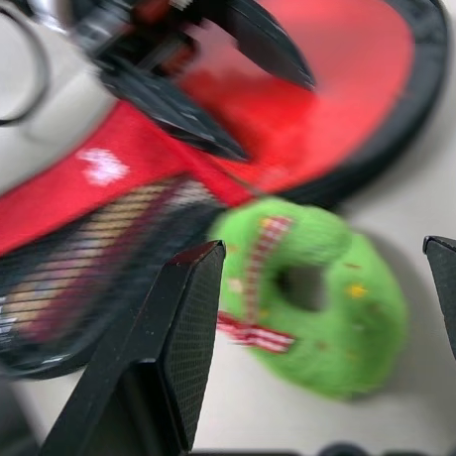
Prompt: From the image, estimate how long the green plush charm really is.
Response: around 87 mm

Prompt: Say the depth of the green plush charm.
Response: Roughly 132 mm from the viewpoint.

Prompt: In this image, is the green plush charm narrower than 40 mm?
Response: no

